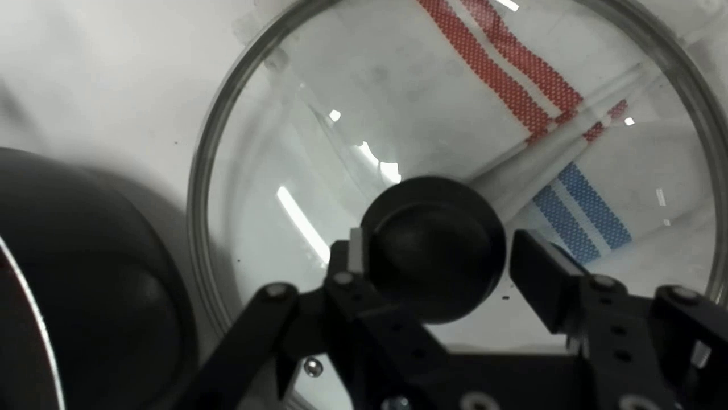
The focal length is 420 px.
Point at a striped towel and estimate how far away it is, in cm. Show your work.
Pixel: (484, 91)
Endpoints: (276, 50), (704, 165)
Size in the image = √((704 − 276)² + (165 − 50)²) = 443 px
Actual size ≈ 20.1 cm
Distance = focal length × actual size / size in the image = 420 × 20.1 / 443 = 19.1 cm
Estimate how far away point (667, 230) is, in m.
0.189
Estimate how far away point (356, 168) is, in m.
0.204
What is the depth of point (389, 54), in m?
0.184
